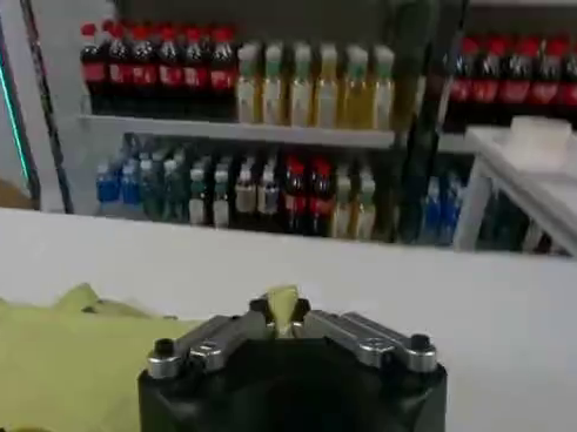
Question: Report the depth value at the spot at pixel (427, 149). Use inches. Just the number.
Answer: 38.1

Question: checking depth order, the spot at pixel (216, 120) or the spot at pixel (163, 254) nearer the camera?
Answer: spot at pixel (163, 254)

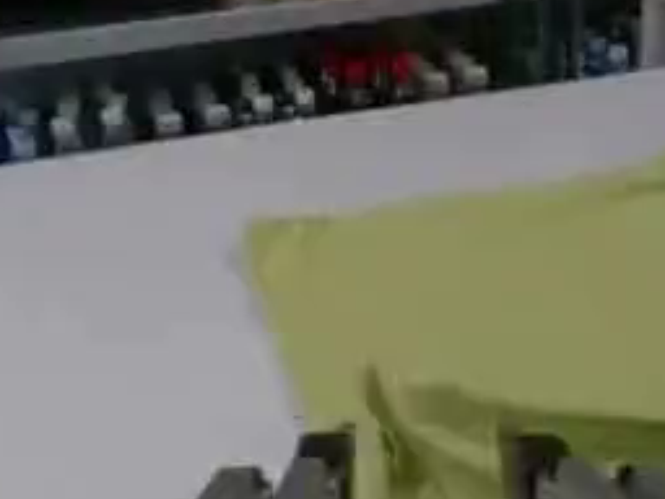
Question: Report the depth value at the spot at pixel (471, 230). Use inches. Just the number.
Answer: 17.5

Question: checking depth order, the spot at pixel (71, 450) or the spot at pixel (227, 180) nearer the camera?
Answer: spot at pixel (71, 450)

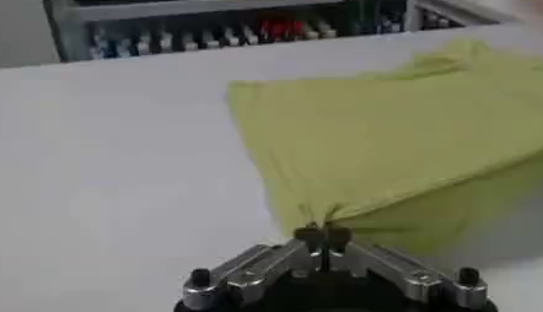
Question: Report the depth value at the spot at pixel (526, 197). Use inches. Just the number.
Answer: 12.8

Question: checking depth order, the spot at pixel (231, 7) or the spot at pixel (420, 78) nearer the camera?
Answer: spot at pixel (420, 78)

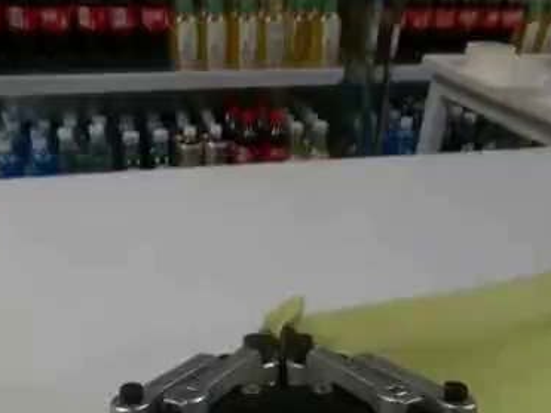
Question: Report the depth value at the spot at pixel (63, 333). Use inches. Just the number.
Answer: 11.4

Question: checking depth order, the spot at pixel (193, 294) or the spot at pixel (513, 192) nearer the camera?
Answer: spot at pixel (193, 294)

